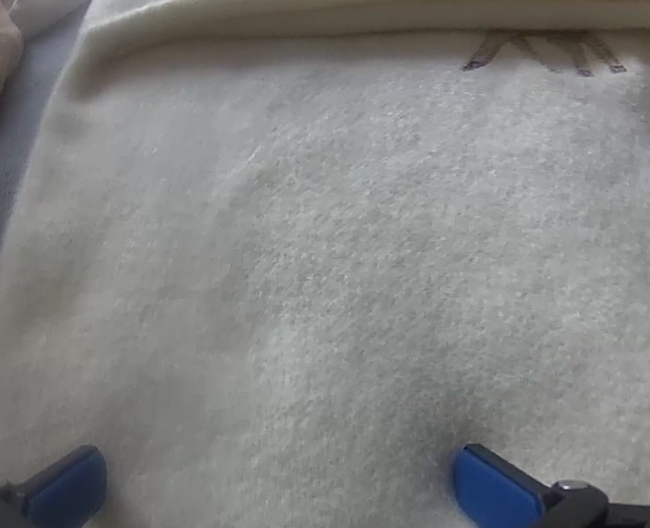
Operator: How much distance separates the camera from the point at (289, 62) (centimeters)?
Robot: About 25.5 cm
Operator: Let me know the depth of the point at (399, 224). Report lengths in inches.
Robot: About 7.6 in
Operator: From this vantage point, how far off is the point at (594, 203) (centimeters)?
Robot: About 19.3 cm
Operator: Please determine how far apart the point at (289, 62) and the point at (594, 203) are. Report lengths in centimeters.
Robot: About 15.5 cm
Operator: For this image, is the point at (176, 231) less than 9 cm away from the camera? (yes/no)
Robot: No
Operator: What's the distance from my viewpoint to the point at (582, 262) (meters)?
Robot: About 0.178 m
